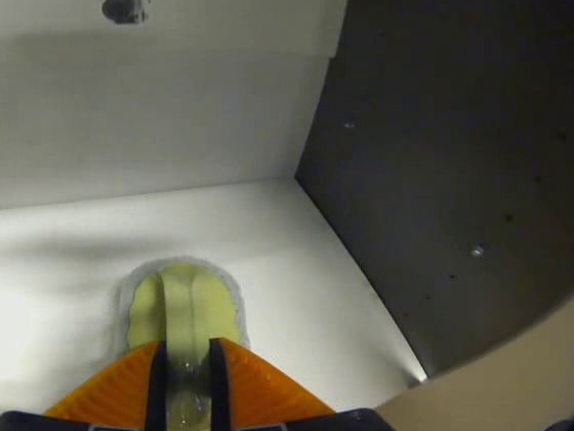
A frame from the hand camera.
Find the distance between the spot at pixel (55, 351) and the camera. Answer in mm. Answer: Approximately 171 millimetres.
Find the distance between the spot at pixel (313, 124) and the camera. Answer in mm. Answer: Approximately 339 millimetres.
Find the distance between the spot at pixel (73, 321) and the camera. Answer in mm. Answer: Approximately 193 millimetres.
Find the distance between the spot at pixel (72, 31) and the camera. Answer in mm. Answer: Approximately 161 millimetres.
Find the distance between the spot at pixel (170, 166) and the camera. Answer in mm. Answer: Approximately 304 millimetres.
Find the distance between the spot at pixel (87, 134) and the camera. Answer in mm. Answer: Approximately 232 millimetres.
